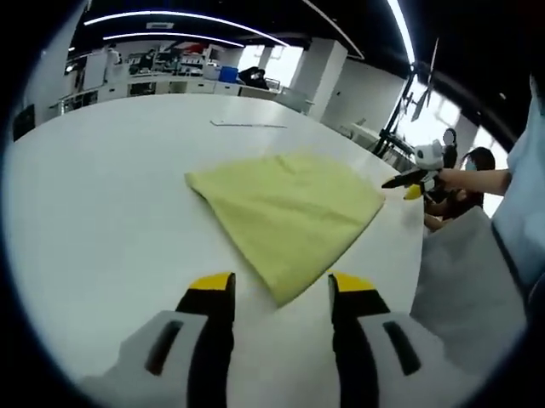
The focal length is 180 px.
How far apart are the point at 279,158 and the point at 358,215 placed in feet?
0.630

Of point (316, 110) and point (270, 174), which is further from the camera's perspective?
point (316, 110)

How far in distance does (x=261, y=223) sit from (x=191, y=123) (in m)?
0.378

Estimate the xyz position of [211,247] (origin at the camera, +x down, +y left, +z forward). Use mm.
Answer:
(48, 68, 164)

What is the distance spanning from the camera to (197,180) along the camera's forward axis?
22.9cm

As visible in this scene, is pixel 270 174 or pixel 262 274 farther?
pixel 270 174

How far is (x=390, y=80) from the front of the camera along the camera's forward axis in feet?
10.986

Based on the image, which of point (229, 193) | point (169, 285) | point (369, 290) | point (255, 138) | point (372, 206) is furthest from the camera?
point (255, 138)

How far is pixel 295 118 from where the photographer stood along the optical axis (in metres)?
0.855

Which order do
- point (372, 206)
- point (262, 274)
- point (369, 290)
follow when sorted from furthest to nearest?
point (372, 206) → point (262, 274) → point (369, 290)

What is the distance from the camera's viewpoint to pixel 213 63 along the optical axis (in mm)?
3577

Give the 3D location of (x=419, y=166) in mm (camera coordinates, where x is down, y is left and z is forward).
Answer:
(-87, -363, 360)

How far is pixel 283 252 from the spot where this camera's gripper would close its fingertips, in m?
0.059

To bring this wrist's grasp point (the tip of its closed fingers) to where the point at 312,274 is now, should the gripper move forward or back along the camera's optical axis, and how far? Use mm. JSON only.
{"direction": "forward", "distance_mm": 48}

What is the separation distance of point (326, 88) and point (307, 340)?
474.0 cm

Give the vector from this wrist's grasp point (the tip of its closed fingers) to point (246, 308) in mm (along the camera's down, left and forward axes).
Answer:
(40, 26, 4)

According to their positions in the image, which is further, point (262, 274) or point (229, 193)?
point (229, 193)

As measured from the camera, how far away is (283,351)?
10.4 cm

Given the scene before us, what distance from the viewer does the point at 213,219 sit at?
19.2cm

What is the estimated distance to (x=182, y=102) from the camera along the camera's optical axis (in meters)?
0.586

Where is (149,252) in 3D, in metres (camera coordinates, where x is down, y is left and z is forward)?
(0.050, 0.125, 0.132)

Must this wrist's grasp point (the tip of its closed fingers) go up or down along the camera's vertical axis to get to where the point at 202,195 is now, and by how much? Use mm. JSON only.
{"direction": "up", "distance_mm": 55}

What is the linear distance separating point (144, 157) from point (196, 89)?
2.115m

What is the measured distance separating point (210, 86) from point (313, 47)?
324.7cm

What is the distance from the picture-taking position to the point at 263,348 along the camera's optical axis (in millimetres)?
103

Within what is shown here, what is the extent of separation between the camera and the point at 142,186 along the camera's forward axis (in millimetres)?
189

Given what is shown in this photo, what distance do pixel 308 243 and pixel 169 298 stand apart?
158 mm
